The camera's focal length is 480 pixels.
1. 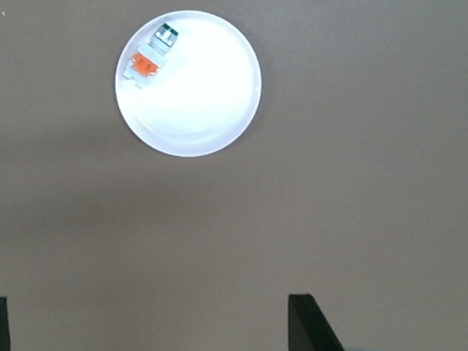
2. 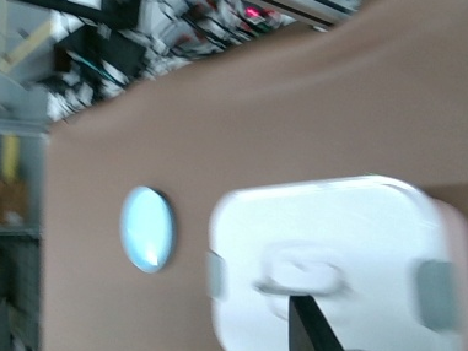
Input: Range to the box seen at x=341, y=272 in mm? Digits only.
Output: 564
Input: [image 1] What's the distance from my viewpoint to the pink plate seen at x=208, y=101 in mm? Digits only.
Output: 610
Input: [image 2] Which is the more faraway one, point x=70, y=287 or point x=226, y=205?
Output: point x=70, y=287
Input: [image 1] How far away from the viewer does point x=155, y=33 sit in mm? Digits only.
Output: 563
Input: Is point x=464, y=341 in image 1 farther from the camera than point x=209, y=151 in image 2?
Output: no
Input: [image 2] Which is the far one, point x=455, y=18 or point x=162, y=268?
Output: point x=162, y=268
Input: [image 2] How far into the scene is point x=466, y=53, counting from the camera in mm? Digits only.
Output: 620
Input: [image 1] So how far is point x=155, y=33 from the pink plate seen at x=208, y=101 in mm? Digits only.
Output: 110
